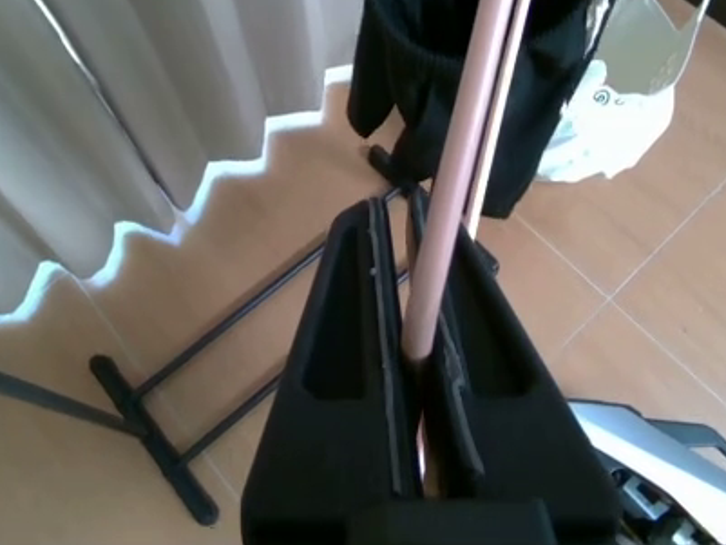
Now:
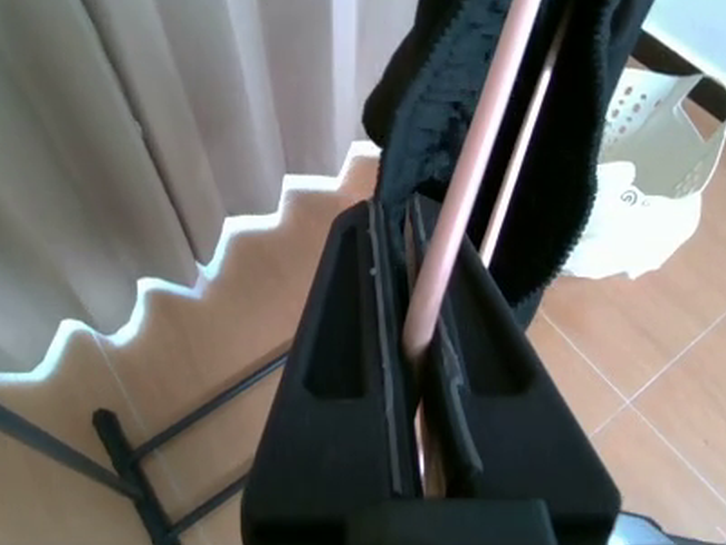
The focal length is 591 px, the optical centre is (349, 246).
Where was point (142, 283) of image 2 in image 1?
[118, 226]
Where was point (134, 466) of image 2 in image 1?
[136, 405]
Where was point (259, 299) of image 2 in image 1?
[240, 232]
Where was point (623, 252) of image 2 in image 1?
[599, 153]
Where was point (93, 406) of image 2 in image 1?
[87, 352]
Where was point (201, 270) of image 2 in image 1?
[180, 215]
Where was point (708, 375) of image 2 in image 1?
[686, 266]
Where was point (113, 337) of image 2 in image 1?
[92, 279]
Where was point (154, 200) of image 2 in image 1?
[118, 142]
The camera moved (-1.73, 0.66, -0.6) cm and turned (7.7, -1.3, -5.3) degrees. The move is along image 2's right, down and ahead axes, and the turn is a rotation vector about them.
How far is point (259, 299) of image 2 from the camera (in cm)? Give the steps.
Same point in image 1: (240, 232)
Lens distortion: small
Without the rotation = (240, 232) rotated by (-7.7, 1.3, 5.3) degrees = (251, 302)
Disparity in x = 251 − 259 = -8 px, too small to triangulate
Estimated depth ≈ 129.7 cm
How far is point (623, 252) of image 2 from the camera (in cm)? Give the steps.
Same point in image 1: (599, 153)
Lens distortion: small
Without the rotation = (599, 153) rotated by (-7.7, 1.3, 5.3) degrees = (616, 257)
Disparity in x = 616 − 623 = -7 px, too small to triangulate
Estimated depth ≈ 107.0 cm
